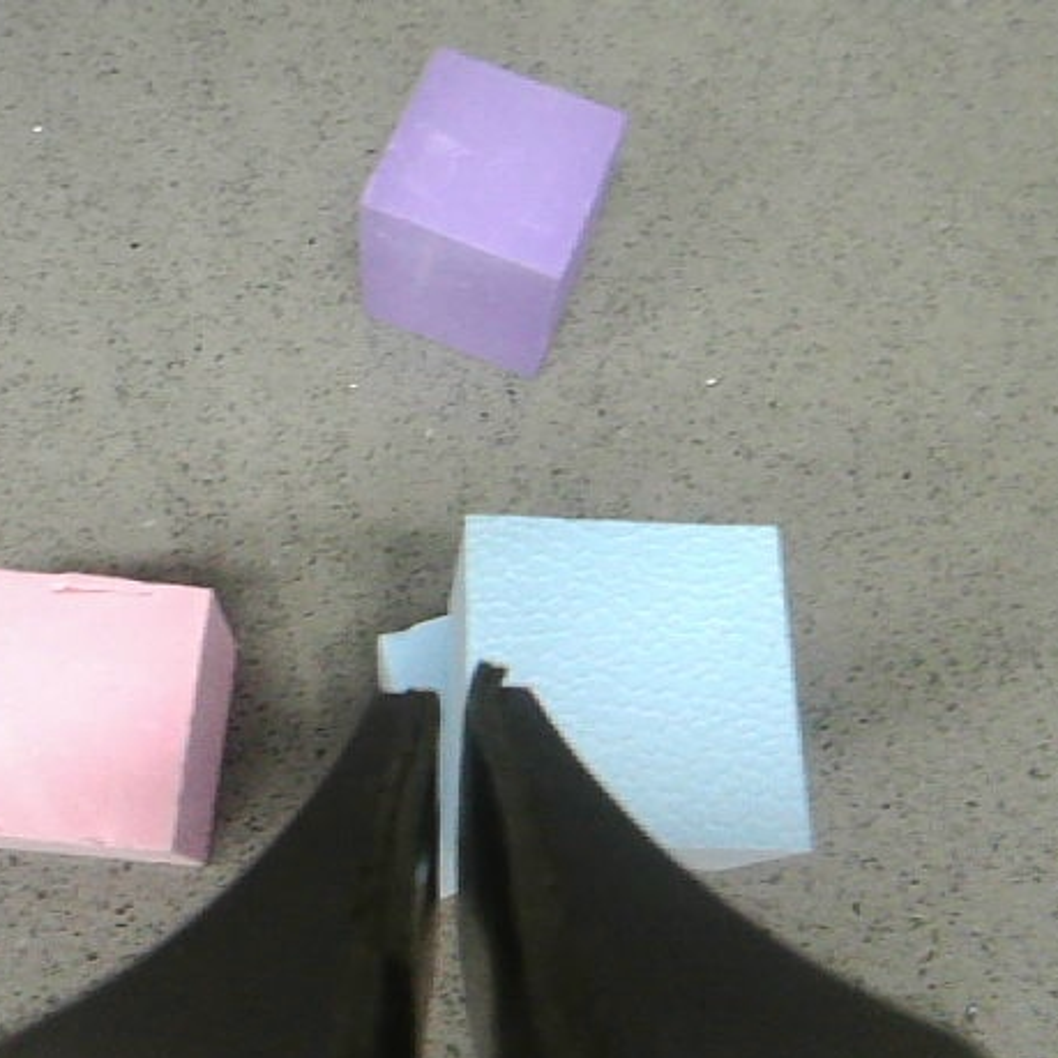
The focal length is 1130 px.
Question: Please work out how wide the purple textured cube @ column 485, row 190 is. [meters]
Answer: I'd put it at 0.061 m.

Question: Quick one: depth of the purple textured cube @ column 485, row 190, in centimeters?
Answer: I'd say 31.3 cm.

